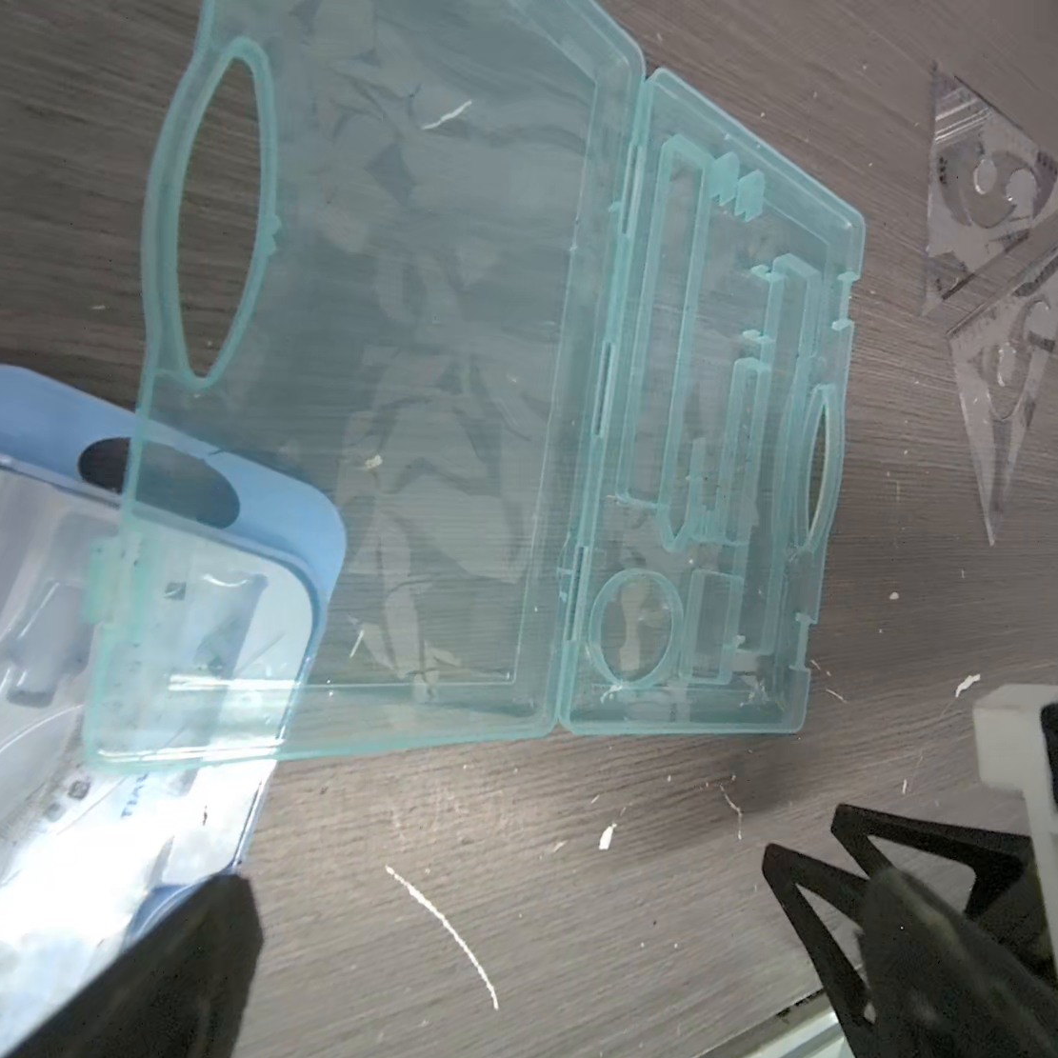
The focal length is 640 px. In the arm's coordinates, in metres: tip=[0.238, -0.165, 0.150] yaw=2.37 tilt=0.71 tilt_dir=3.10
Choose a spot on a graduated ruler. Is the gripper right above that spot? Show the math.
Graduated ruler: at (51, 822)
Where the gripper would land: (316, 714)
Offset right in the picture ≈ -0.068 m
Offset up in the picture ≈ -0.015 m
Picture right, in the arm's axes = (cos(yaw), sin(yaw)) = (cos(2.37), sin(2.37)) = (-0.717, 0.697)
Picture up, in the arm's axes = (-sin(yaw), cos(yaw)) = (-0.697, -0.717)
Move = offset right × picture right + offset up × picture up = -0.068 × (-0.717, 0.697) + (-0.015) × (-0.697, -0.717) = (0.059, -0.037) m
Target = tip + move = (0.238, -0.165) + (0.059, -0.037) = (0.297, -0.202) m
Length of the move = √(0.059² + (-0.037)²) = 0.070 m
Lined up (within 0.02 m)? 0.070 ≥ 0.02, so no
